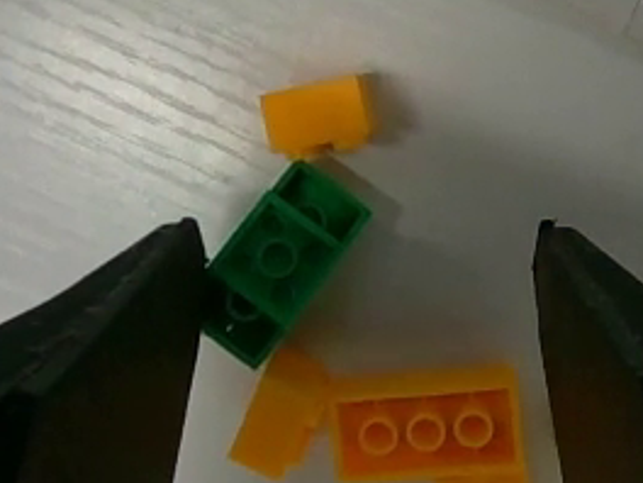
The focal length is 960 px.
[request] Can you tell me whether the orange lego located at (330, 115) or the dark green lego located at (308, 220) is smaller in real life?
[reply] the orange lego
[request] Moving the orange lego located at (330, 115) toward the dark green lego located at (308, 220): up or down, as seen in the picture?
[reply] down
